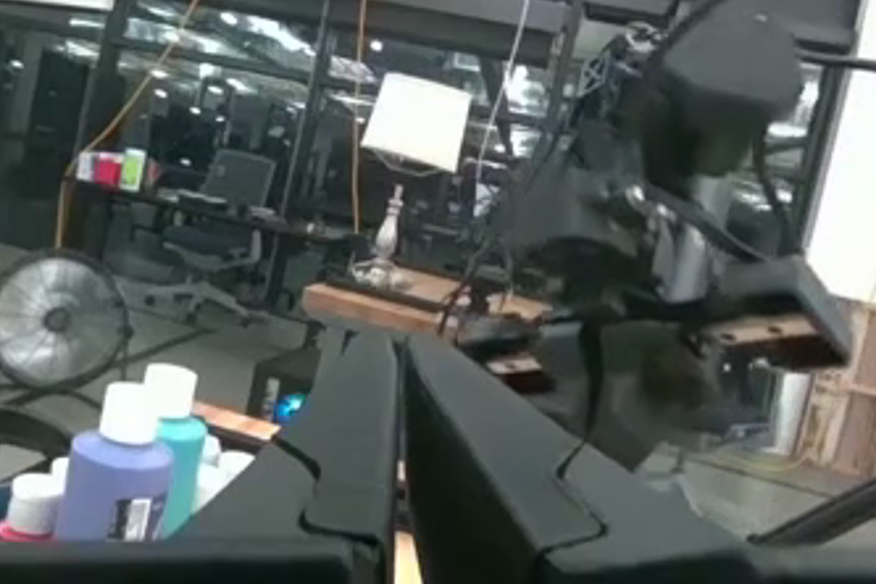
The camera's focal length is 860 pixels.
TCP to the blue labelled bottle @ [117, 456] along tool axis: 244 mm.
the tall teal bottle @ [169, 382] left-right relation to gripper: Left.
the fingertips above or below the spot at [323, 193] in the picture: Below.
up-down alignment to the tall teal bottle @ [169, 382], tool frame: Down by 179 mm.
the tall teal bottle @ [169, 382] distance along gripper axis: 301 mm.
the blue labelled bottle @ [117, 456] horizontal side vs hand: Left.
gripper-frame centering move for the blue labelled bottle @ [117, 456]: Left by 115 mm, down by 185 mm.
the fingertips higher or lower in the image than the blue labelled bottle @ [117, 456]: Higher.
